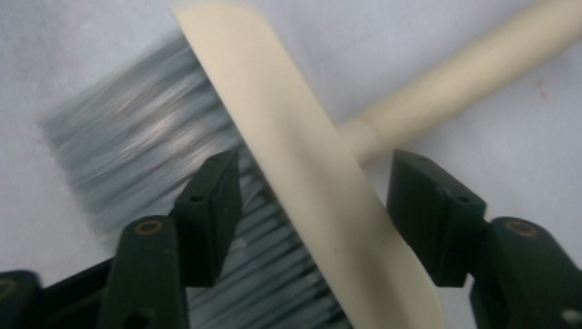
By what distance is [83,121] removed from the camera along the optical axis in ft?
0.424

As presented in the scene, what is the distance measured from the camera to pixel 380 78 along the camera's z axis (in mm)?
141

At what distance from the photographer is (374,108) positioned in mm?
130

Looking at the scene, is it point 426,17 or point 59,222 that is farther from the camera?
point 426,17

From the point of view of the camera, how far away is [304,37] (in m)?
0.143

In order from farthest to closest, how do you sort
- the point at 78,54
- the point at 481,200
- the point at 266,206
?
the point at 78,54
the point at 266,206
the point at 481,200

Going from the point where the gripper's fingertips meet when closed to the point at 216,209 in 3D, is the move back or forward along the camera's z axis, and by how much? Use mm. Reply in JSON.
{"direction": "back", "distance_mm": 39}

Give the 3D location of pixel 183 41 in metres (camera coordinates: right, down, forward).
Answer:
(-0.050, -0.057, 0.139)

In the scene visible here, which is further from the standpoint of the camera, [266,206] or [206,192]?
[266,206]

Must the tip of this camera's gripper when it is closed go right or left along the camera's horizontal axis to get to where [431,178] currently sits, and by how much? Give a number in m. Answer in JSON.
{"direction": "right", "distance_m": 0.027}

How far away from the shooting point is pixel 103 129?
0.129 metres

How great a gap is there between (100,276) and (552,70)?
0.203m

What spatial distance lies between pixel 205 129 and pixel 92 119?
0.161ft

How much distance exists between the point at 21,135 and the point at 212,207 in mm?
113

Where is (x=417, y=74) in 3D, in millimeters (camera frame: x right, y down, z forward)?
(61, -43, 143)

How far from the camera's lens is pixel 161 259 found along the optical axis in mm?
58

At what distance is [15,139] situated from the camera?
0.415ft

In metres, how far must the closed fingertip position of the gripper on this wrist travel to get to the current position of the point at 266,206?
0.020

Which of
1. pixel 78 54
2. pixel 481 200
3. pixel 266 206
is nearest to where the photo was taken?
pixel 481 200

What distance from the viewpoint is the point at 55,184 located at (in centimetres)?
12.4

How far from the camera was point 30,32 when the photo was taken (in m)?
0.134

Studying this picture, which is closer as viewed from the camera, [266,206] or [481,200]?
[481,200]

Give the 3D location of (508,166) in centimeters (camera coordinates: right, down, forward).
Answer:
(10.1, 0.1, 13.7)

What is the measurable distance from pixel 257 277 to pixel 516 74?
145 millimetres

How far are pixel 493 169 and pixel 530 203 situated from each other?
0.022 meters

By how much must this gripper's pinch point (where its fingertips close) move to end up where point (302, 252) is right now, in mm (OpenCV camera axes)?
(-4, 30, 10)

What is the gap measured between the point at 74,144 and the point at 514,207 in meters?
0.196
